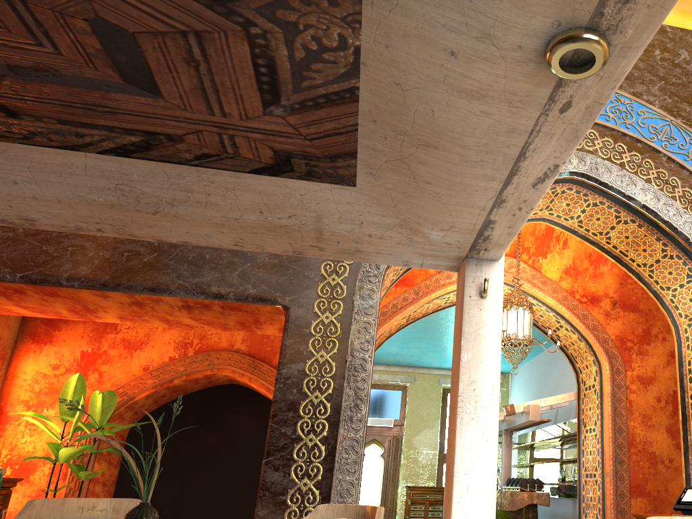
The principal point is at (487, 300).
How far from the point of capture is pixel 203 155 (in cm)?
239

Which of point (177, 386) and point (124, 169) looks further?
point (177, 386)

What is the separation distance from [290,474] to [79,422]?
3.91 meters

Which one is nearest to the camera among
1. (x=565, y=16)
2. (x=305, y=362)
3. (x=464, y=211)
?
(x=565, y=16)

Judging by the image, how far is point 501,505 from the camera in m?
9.83

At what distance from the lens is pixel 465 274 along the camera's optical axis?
310cm

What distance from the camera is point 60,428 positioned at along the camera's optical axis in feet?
23.2

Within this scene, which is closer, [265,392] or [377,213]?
[377,213]

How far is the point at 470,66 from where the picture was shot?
67.8 inches

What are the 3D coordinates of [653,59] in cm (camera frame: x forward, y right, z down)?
(670, 192, -281)

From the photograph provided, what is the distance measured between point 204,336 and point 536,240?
16.1 ft

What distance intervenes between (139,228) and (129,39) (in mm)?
1330

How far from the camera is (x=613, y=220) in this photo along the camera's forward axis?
6.44m

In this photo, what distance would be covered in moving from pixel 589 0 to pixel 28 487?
8338 mm

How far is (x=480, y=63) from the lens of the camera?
1698 millimetres

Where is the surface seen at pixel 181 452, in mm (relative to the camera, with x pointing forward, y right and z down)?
(8010, -4185, 2111)

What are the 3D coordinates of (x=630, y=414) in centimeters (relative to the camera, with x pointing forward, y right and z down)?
(877, 226, 173)

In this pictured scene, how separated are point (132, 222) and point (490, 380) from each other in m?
1.93

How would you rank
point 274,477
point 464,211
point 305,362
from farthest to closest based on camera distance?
point 305,362 → point 274,477 → point 464,211

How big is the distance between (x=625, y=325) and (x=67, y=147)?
798cm

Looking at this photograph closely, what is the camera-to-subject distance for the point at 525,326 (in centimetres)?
762

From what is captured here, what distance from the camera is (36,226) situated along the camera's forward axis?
287 cm

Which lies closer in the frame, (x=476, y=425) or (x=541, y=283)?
(x=476, y=425)
